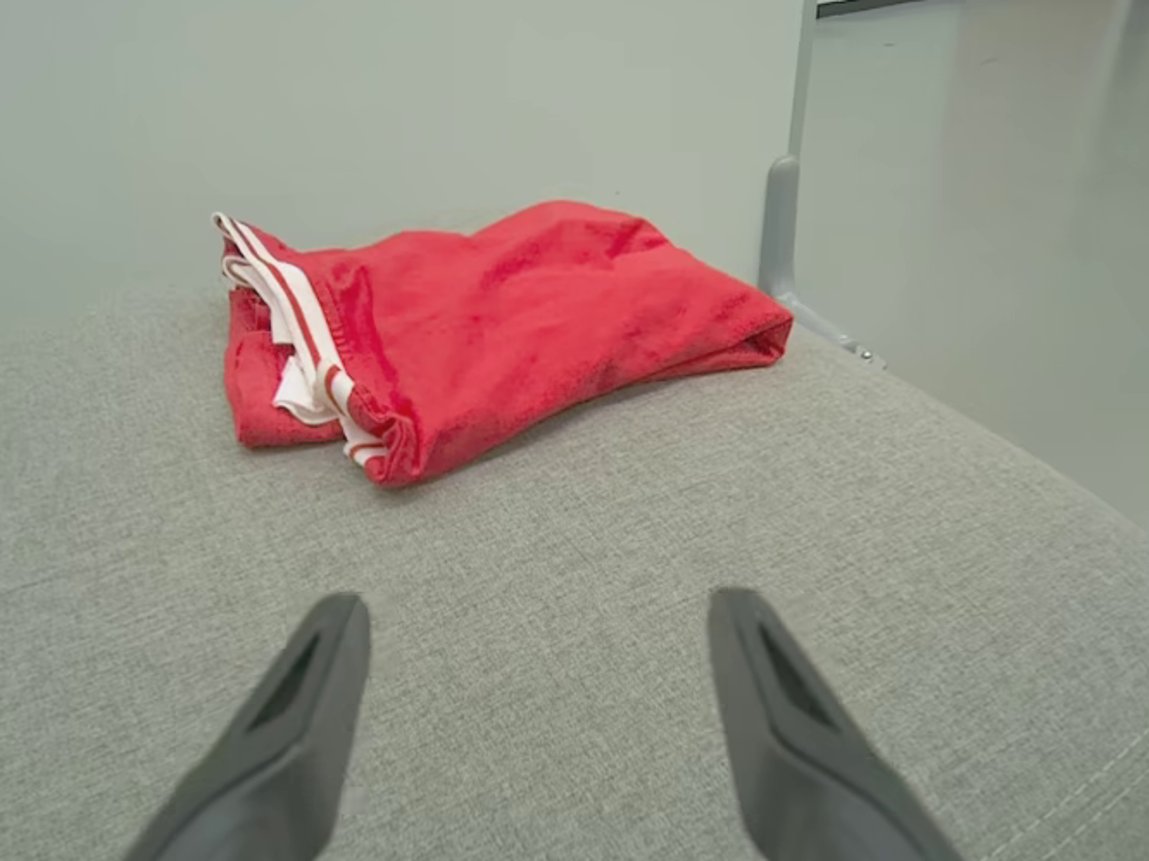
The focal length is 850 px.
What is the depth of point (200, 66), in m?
0.677
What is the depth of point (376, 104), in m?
0.751
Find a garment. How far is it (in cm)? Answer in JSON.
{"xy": [418, 342], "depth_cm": 31.9}
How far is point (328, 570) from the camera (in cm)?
26.1
